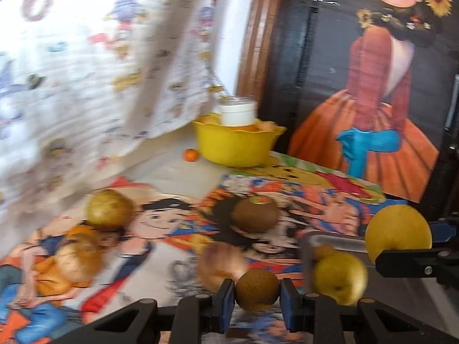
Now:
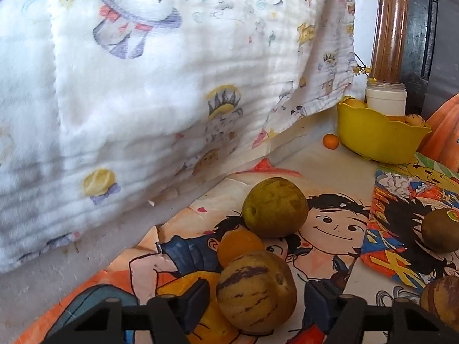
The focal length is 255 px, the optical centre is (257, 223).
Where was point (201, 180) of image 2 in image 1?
[58, 196]
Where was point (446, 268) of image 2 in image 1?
[255, 244]
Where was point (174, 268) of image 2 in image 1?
[44, 253]
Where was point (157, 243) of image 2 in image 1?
[36, 240]
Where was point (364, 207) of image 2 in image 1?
[193, 205]
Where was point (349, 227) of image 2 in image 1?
[170, 220]
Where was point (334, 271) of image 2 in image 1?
[145, 249]
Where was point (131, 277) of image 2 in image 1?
[21, 259]
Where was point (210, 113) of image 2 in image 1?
[46, 157]
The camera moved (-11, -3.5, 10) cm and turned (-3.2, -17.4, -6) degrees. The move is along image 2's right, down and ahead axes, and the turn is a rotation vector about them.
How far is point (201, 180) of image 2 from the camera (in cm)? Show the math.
Same point in image 1: (58, 196)
Lens distortion: too large to triangulate
Estimated depth ≈ 19.3 cm
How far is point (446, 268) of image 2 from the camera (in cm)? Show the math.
Same point in image 1: (255, 244)
Lens distortion: too large to triangulate
Estimated depth ≈ 21.8 cm
